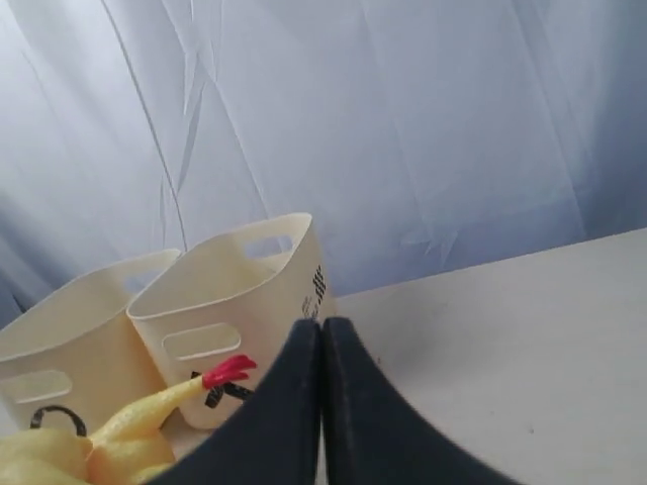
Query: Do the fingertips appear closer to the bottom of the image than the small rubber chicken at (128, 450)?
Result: no
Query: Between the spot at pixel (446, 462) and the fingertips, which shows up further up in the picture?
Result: the fingertips
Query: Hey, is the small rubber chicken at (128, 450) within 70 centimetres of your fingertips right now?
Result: yes
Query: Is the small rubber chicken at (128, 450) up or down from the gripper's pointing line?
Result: down
